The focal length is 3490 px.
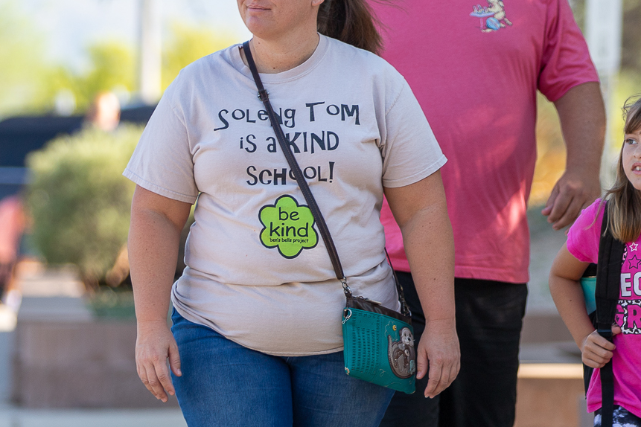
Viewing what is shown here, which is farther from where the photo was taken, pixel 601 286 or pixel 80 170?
pixel 80 170

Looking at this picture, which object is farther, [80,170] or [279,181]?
[80,170]

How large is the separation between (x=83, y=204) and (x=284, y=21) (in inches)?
941

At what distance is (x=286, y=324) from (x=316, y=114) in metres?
0.47

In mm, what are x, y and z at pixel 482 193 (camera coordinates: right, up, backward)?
(408, 50, -8815)

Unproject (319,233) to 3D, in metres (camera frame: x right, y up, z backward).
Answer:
(0.00, -0.04, -7.51)

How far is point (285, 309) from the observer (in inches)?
294

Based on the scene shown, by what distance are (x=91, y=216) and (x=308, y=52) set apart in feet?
77.8

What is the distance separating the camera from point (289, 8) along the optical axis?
753 centimetres

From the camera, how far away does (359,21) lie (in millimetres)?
8276

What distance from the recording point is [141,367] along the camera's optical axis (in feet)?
24.8

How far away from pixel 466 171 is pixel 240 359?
1504 millimetres

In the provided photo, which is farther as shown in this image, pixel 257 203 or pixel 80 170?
pixel 80 170

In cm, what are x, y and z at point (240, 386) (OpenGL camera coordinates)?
(-17, -37, -743)

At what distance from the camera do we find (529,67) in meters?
8.95

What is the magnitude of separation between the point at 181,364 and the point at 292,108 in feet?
2.00

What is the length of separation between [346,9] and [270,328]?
1.07m

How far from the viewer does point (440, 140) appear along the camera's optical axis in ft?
28.9

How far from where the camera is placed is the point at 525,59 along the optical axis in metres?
8.91

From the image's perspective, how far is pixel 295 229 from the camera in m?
7.50

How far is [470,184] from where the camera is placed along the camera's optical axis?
347 inches
